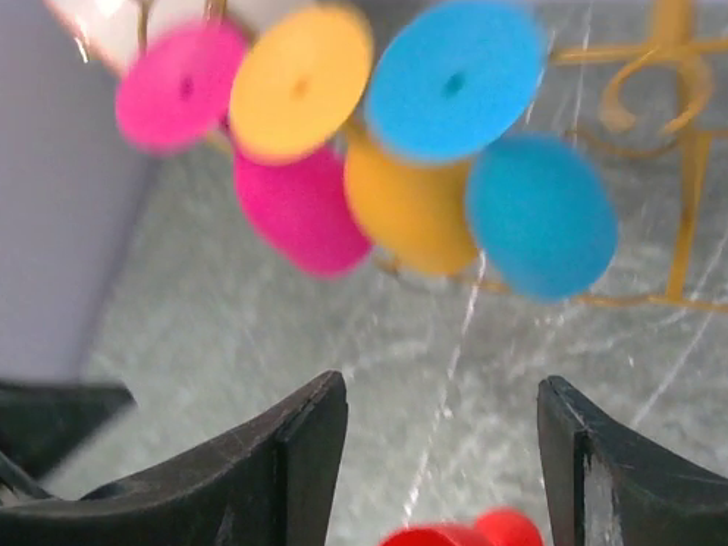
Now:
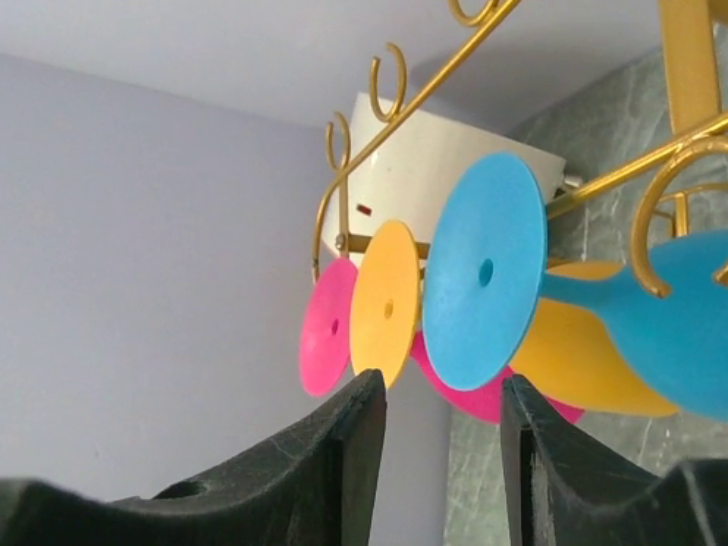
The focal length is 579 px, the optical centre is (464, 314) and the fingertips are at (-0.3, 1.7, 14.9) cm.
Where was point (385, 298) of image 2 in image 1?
[297, 75]
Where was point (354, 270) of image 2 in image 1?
[236, 41]
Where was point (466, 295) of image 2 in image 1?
[424, 97]
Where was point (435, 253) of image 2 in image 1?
[393, 53]
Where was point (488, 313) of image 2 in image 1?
[452, 118]
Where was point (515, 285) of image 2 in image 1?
[496, 99]
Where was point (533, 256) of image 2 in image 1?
[523, 82]
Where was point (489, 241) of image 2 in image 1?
[470, 59]
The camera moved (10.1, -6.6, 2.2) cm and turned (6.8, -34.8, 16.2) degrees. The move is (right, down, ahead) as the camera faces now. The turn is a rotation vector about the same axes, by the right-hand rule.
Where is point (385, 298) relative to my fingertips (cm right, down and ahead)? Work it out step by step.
Match in image 1: (297, 75)
Lens distortion: small
Without the rotation = (297, 75) rotated by (-6.8, 34.8, -16.2) degrees = (606, 159)
Disparity in x = 606 - 385 = 221 px
Pixels from centre = 606 - 464 = 142 px
Depth = (focal length * move right - pixels from centre * move ahead) / disparity = (579 * 10.1 - 142 * 2.2) / 221 = (5847.9 - 312.4) / 221 = 5535.5 / 221 = 25.0 cm
Right of the camera = (x - centre x) * depth / focal length = (385 - 464) * 25.0 / 579 = -3.4 cm
Down from the camera = (y - centre y) * depth / focal length = (298 - 314) * 25.0 / 579 = -0.7 cm
From the fingertips = (right, down, depth) - fingertips = (-3.4, -0.7, 25.0) - (-0.3, 1.7, 14.9) = (-3.1, -2.4, 10.1) cm
Between the fingers? no
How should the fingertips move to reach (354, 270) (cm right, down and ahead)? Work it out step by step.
Match in image 1: (236, 41)
Lens distortion: small
Without the rotation = (236, 41) rotated by (-6.8, 34.8, -16.2) degrees = (548, 156)
Disparity in x = 548 - 354 = 194 px
Pixels from centre = 548 - 464 = 84 px
Depth = (focal length * move right - pixels from centre * move ahead) / disparity = (579 * 10.1 - 84 * 2.2) / 194 = (5847.9 - 184.8) / 194 = 5663.1 / 194 = 29.2 cm
Right of the camera = (x - centre x) * depth / focal length = (354 - 464) * 29.2 / 579 = -5.5 cm
Down from the camera = (y - centre y) * depth / focal length = (270 - 314) * 29.2 / 579 = -2.2 cm
From the fingertips = (right, down, depth) - fingertips = (-5.5, -2.2, 29.2) - (-0.3, 1.7, 14.9) = (-5.2, -3.9, 14.3) cm
Between the fingers? no
